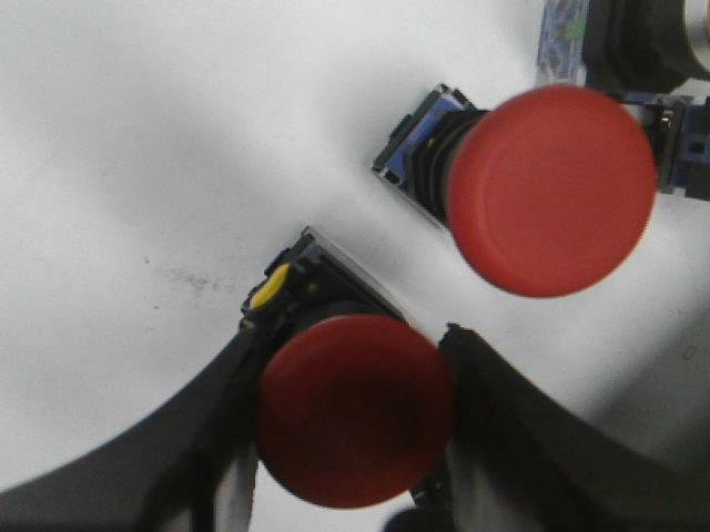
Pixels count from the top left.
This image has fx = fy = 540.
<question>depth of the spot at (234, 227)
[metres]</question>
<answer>It's 0.164 m away.</answer>
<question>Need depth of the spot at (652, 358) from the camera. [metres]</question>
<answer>Roughly 0.203 m.</answer>
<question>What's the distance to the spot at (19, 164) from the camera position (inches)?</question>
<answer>That's 5.9 in.</answer>
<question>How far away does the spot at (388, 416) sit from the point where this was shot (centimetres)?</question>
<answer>The spot at (388, 416) sits about 10.3 cm away.</answer>
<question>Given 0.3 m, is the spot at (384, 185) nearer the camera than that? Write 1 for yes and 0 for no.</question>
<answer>1</answer>
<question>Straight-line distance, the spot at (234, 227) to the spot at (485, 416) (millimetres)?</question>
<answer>I get 97 mm.</answer>
